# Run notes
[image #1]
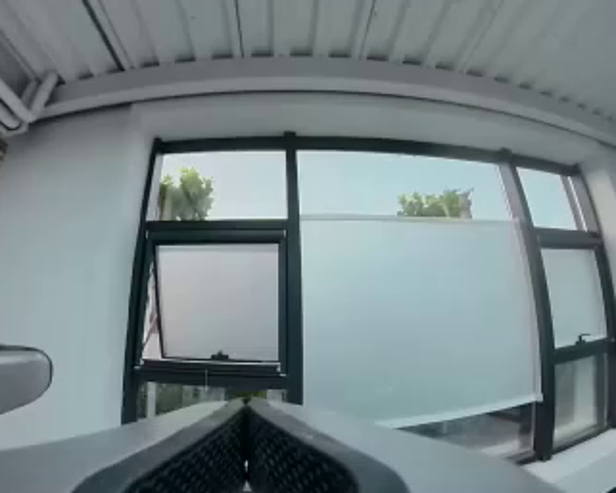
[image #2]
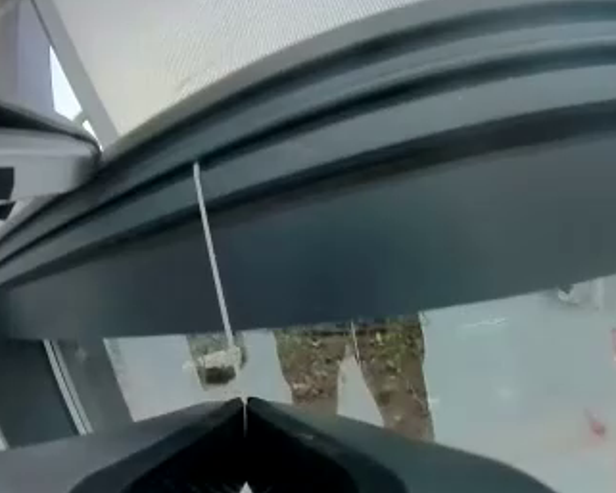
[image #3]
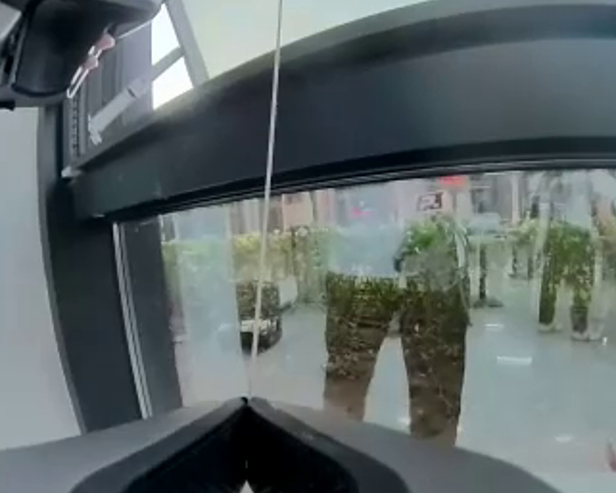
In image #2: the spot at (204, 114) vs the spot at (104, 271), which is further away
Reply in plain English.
The spot at (104, 271) lies farther out.
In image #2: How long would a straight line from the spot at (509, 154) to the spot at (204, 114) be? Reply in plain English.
Estimated: 0.13m.
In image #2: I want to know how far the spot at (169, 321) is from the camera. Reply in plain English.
I'd estimate 0.16m.
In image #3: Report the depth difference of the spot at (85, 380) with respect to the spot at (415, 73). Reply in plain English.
0.20m behind.
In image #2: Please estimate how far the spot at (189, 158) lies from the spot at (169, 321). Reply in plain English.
0.10m or so.
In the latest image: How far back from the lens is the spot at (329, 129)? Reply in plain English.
It's about 0.20m away.
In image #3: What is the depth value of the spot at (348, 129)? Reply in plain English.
About 0.19m from the camera.
